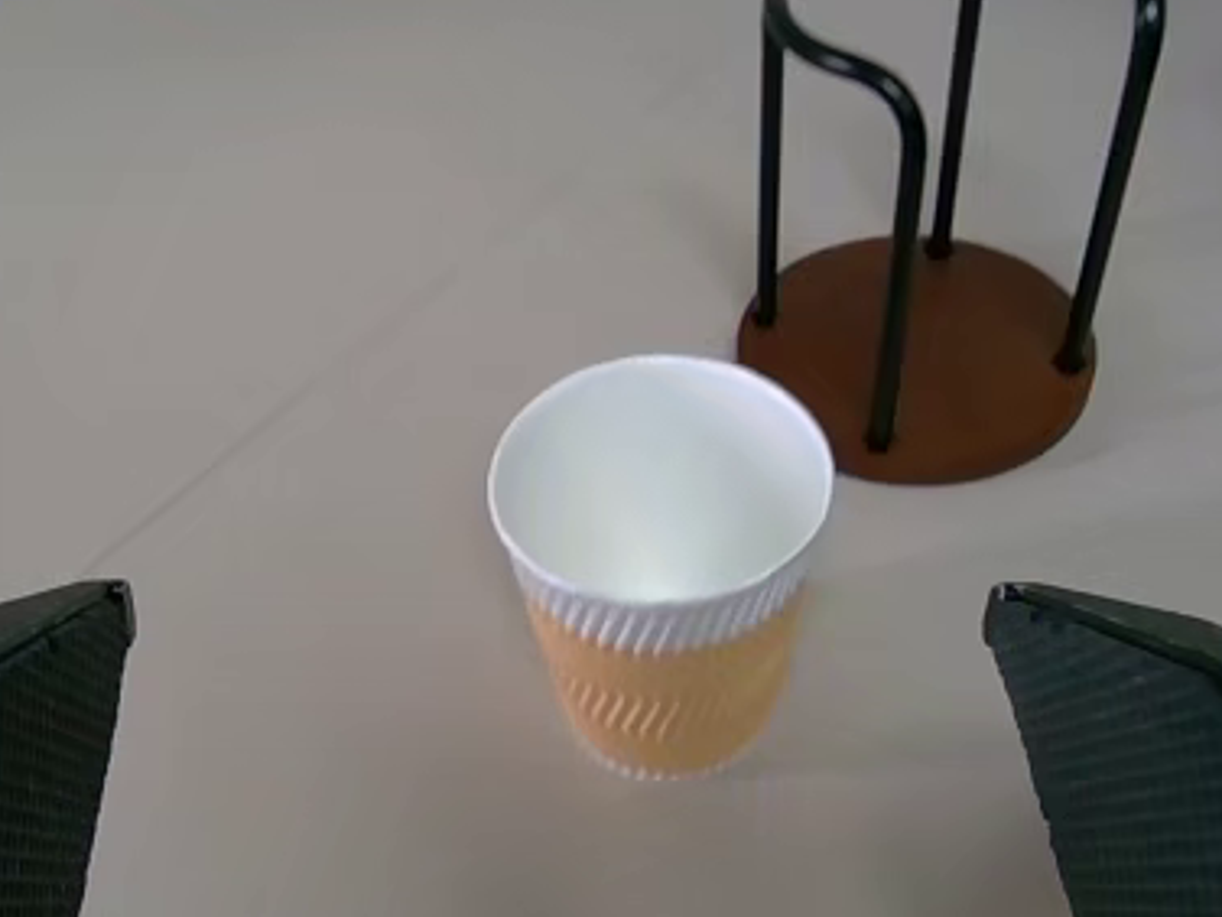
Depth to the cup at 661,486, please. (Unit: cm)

30.7 centimetres or so.

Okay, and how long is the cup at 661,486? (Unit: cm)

Somewhere around 9.5 centimetres.

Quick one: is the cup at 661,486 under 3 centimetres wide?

No.

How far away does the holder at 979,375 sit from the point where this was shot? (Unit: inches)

About 14.9 inches from the camera.

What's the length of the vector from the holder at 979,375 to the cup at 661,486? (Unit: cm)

Approximately 13.5 centimetres.

